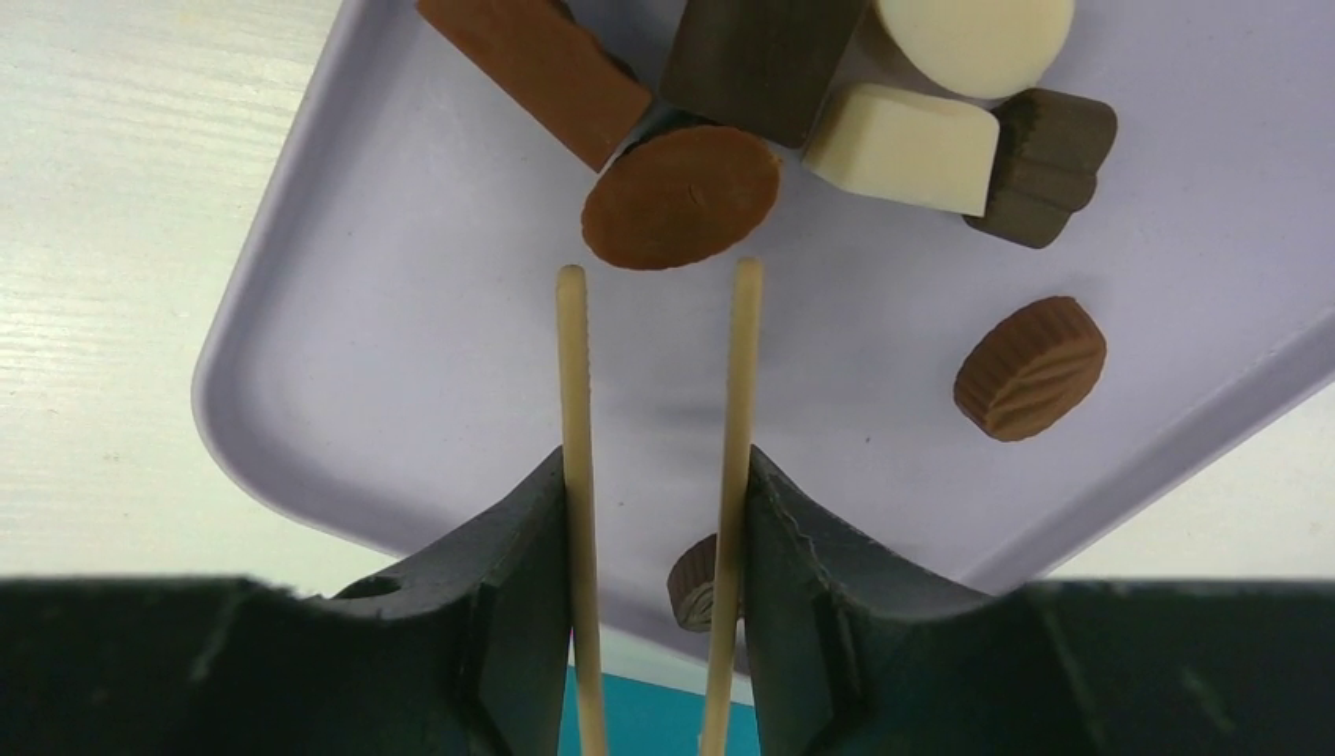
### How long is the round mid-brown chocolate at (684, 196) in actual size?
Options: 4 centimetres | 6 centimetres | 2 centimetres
4 centimetres

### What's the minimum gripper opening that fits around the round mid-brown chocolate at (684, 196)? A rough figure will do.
2 centimetres

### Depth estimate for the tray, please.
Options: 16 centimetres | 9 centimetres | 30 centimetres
16 centimetres

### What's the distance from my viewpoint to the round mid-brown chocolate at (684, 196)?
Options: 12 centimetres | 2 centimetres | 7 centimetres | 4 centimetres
12 centimetres

